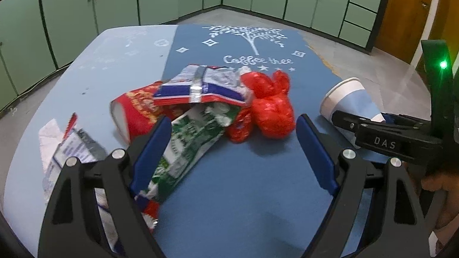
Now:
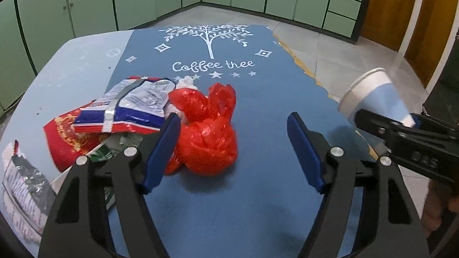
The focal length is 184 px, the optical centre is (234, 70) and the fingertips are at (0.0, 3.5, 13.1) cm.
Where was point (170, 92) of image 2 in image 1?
[241, 75]
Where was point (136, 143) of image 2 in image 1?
[220, 112]
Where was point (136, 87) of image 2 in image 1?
[204, 70]
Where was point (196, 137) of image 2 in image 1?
[272, 106]
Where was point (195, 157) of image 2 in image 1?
[272, 120]
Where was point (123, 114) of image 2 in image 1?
[211, 88]
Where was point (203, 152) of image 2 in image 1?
[278, 117]
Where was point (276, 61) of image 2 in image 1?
[309, 61]
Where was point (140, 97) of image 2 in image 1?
[219, 77]
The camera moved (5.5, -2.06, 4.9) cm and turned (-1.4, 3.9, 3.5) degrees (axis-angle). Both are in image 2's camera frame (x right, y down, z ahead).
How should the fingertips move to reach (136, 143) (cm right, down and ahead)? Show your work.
Same point in image 1: (220, 112)
Lens distortion: too large to triangulate
Depth ~ 12.1 cm
Right of the camera ~ -7.7 cm
Down from the camera ~ 5.8 cm
Offset = (right, down, depth) - fingertips = (-7.7, 5.8, 12.1) - (0.0, 3.5, 13.1) = (-7.7, 2.3, -1.0) cm
Would the fingertips close on that exact spot? no
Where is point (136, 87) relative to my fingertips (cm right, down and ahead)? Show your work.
Same point in image 1: (204, 70)
Lens distortion: too large to triangulate
Depth ~ 17.4 cm
Right of the camera ~ -10.4 cm
Down from the camera ~ 1.8 cm
Offset = (right, down, depth) - fingertips = (-10.4, 1.8, 17.4) - (0.0, 3.5, 13.1) = (-10.4, -1.7, 4.3) cm
Would the fingertips close on that exact spot? no
